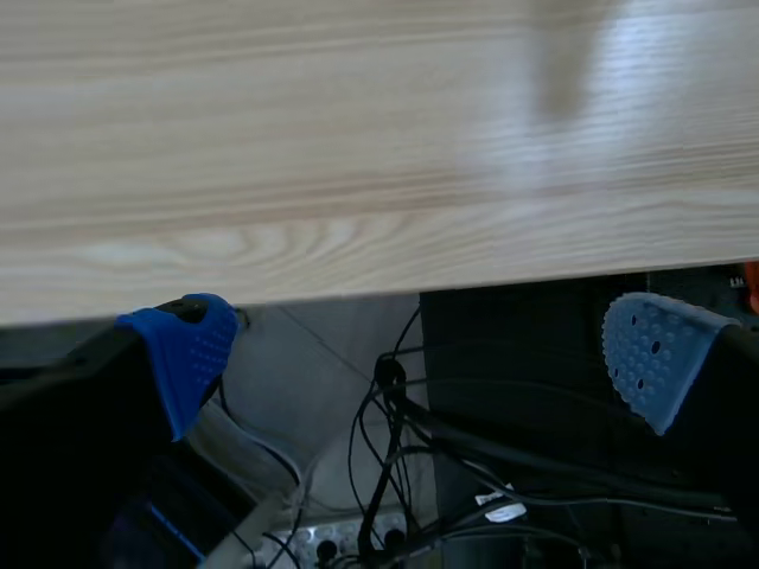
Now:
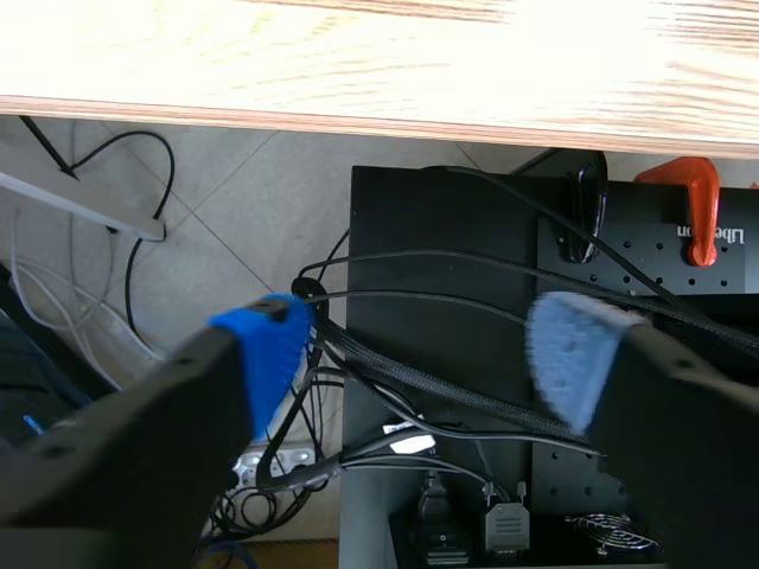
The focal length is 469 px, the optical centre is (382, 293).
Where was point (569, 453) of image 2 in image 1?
[659, 513]
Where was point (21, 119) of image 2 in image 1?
hidden
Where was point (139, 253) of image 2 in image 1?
hidden
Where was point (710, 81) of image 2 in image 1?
[714, 212]
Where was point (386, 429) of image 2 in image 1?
[478, 500]
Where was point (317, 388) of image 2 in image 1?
[400, 453]
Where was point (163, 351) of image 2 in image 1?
[254, 430]
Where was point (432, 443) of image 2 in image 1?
[524, 511]
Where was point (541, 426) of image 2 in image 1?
[626, 487]
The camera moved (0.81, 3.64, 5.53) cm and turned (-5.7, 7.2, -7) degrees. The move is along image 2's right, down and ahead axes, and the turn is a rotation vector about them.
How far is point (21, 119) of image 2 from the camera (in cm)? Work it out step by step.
Match in image 1: hidden, so can't triangulate
Depth by eye ~ 84.7 cm
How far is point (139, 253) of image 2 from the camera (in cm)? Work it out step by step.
Match in image 1: hidden, so can't triangulate
Depth by eye ~ 84.8 cm
